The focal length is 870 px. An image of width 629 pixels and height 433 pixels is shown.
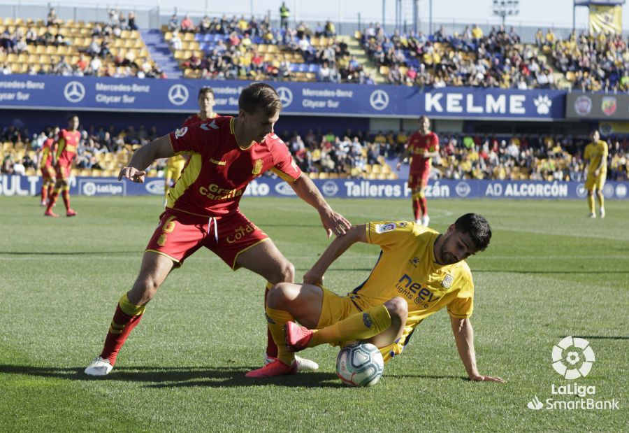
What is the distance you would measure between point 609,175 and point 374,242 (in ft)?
137

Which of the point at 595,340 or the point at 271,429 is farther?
the point at 595,340

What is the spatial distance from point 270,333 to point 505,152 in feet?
134

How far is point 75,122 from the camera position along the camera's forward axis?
18953mm

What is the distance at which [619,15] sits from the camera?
5744cm

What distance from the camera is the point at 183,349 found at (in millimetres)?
6305

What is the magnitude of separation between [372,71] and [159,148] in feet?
134

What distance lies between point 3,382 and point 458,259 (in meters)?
2.78

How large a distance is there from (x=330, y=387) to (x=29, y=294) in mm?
4640

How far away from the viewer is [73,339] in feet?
21.7

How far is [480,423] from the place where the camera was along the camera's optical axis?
14.5 ft

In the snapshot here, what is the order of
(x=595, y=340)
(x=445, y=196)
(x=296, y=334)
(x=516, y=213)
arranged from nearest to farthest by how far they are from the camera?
(x=296, y=334), (x=595, y=340), (x=516, y=213), (x=445, y=196)

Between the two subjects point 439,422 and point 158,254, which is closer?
point 439,422

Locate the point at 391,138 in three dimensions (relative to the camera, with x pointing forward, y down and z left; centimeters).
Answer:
(4456, -396, -394)

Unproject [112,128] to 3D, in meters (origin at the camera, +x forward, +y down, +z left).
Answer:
(40.41, -4.08, 9.33)

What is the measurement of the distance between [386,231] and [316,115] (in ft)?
125

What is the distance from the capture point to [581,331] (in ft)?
23.6

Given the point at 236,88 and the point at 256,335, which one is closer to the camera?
the point at 256,335

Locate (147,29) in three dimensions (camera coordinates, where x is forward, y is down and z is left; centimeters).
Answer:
(4394, -943, 842)

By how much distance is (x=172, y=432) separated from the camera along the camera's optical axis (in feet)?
13.7

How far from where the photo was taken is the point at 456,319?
217 inches

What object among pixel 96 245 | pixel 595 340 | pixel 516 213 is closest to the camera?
pixel 595 340

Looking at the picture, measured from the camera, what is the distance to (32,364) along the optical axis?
18.7 ft
